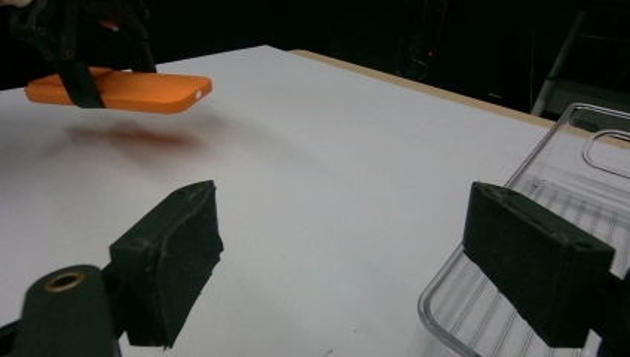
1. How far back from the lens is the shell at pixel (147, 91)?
28.4 cm
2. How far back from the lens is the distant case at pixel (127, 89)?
28.5 cm
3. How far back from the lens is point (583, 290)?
6.4 cm
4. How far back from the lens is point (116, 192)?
26.0 cm
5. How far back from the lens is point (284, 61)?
57.3 cm
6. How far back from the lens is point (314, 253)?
21.6 cm
